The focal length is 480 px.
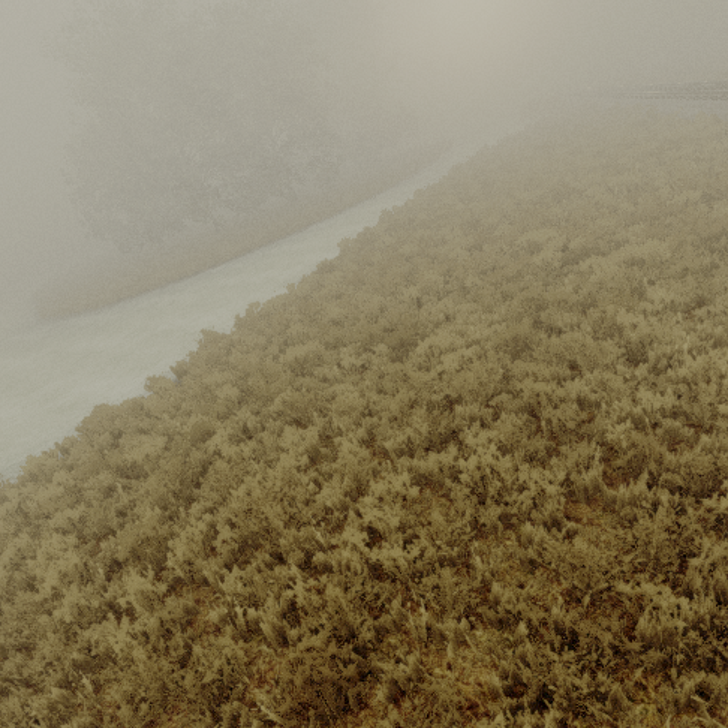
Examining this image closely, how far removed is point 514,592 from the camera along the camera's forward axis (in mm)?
4117

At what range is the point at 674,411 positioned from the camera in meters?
5.86

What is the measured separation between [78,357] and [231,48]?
94.0ft

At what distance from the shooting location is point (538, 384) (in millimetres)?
6188

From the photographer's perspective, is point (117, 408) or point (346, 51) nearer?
point (117, 408)

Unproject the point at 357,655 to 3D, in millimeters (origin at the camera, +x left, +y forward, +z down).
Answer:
(60, 4011, 2545)

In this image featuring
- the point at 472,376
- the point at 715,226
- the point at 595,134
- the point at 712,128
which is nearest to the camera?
the point at 472,376

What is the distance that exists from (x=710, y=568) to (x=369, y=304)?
8676 mm

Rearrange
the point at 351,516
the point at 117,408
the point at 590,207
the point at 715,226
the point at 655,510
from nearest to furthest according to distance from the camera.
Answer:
the point at 655,510, the point at 351,516, the point at 715,226, the point at 117,408, the point at 590,207

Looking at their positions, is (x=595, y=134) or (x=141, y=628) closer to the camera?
(x=141, y=628)

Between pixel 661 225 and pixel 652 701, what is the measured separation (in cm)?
1082

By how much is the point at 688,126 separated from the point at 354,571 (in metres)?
21.6

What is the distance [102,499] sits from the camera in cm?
781

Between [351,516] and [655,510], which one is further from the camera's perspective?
[351,516]

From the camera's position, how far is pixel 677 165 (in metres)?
14.7

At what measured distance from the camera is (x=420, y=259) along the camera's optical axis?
13842 millimetres

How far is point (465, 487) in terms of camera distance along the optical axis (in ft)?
18.1

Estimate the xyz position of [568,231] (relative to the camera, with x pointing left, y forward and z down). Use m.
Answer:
(-4.88, 11.82, -3.13)
